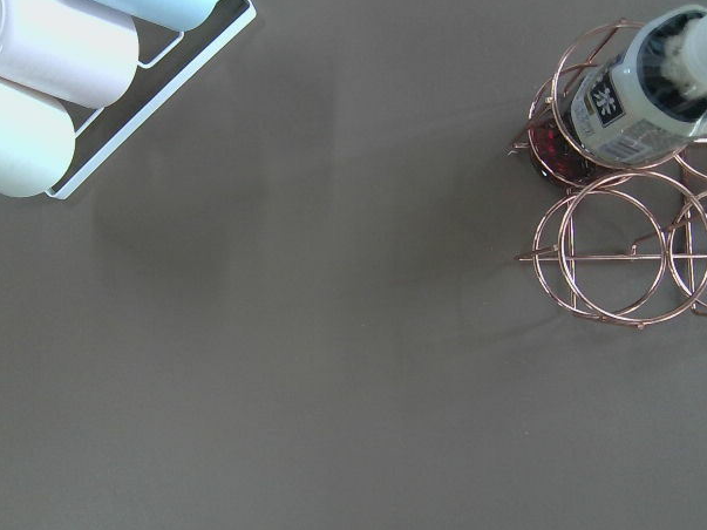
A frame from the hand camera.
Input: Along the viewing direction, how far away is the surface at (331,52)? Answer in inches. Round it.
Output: 17 in
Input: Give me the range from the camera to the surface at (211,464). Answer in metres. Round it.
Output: 0.44 m
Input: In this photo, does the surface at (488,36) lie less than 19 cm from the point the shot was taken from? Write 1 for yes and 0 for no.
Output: 0
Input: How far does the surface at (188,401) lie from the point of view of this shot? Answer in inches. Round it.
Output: 17 in
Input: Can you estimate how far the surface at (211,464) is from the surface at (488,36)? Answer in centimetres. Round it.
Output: 41 cm
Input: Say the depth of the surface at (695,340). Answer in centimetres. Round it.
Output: 41 cm
